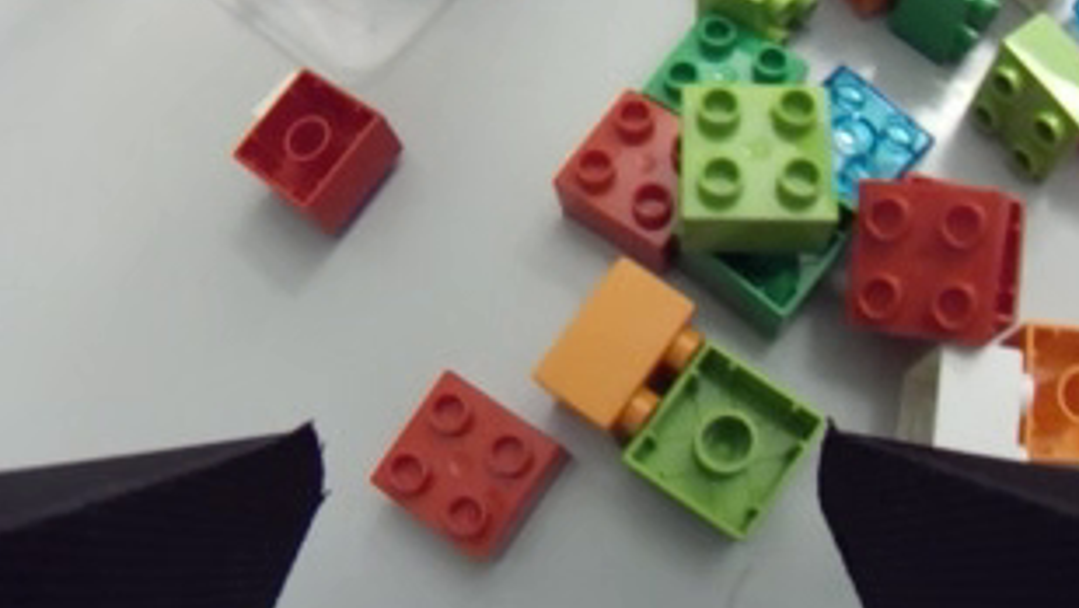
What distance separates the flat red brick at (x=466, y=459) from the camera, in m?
It's roughly 0.166 m from the lens.

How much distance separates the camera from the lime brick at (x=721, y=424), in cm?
Close to 16.3 cm.

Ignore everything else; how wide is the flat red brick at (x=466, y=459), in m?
0.033 m or so.

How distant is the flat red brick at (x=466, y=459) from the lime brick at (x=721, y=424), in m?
About 0.055 m.

